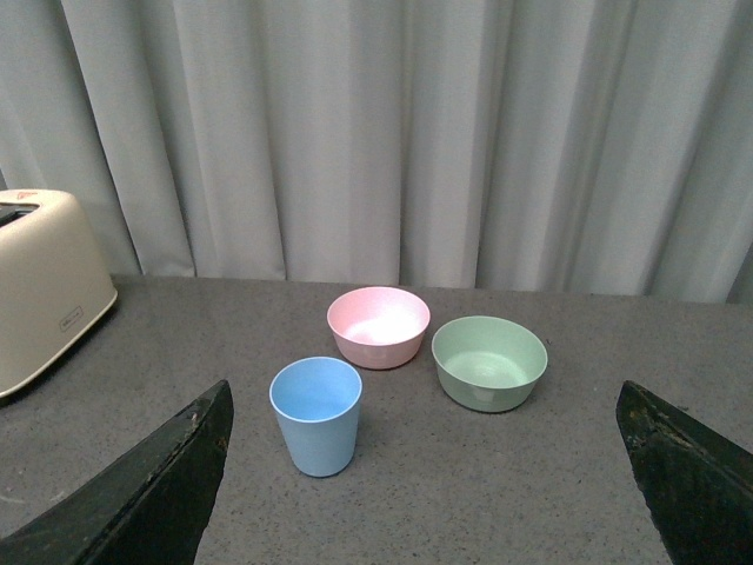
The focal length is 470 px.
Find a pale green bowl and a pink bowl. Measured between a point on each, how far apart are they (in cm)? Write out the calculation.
Pale green bowl: at (488, 360), depth: about 54.3 cm
Pink bowl: at (378, 324), depth: about 60.9 cm
Gap in the image plane: about 13.3 cm
Depth gap = 60.9 - 54.3 = 6.6 cm
Distance = sqrt(gap in the image plane^2 + depth gap^2) = sqrt(13.3^2 + 6.6^2) = 14.8 cm
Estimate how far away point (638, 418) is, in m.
0.093
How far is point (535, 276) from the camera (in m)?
0.691
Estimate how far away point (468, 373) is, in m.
0.529
